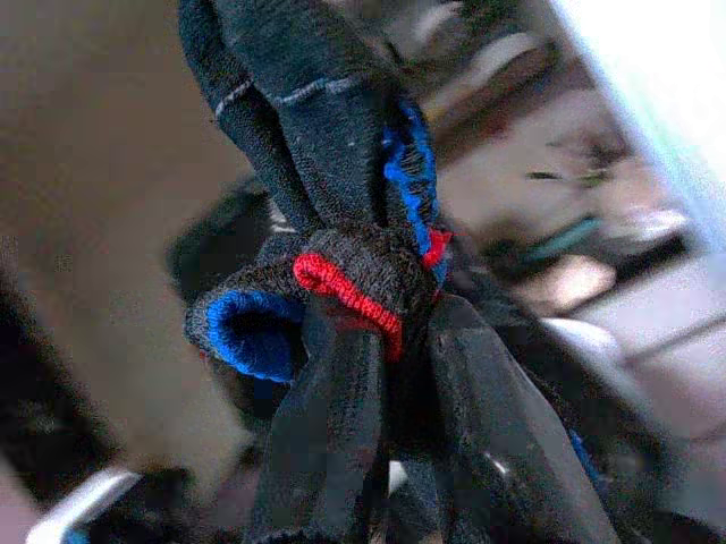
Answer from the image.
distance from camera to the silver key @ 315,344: Silver key not visible.
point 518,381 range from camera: 0.068 metres.
